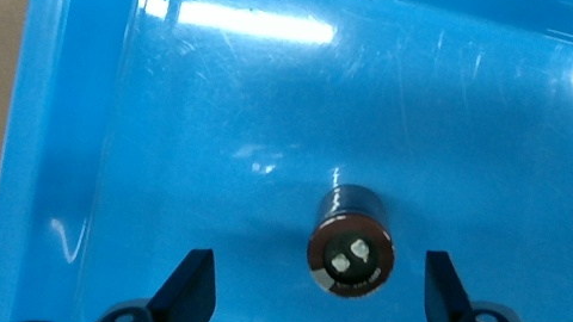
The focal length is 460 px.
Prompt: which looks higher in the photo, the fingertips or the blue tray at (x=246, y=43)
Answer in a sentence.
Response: In the photo, the blue tray at (x=246, y=43) appears higher than the fingertips.

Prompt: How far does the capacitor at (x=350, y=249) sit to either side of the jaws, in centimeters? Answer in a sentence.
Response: Relative to the jaws, the side-to-side position of the capacitor at (x=350, y=249) is 1.1 centimeters right.

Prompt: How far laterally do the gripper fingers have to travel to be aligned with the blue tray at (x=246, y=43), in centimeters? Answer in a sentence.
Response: In the left-right direction, the blue tray at (x=246, y=43) is displaced from the claw by 3.2 centimeters left.

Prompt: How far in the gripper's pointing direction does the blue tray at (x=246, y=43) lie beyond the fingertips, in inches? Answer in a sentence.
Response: Along the tool axis, the blue tray at (x=246, y=43) sits beyond the tool tip by 1.4 inches.

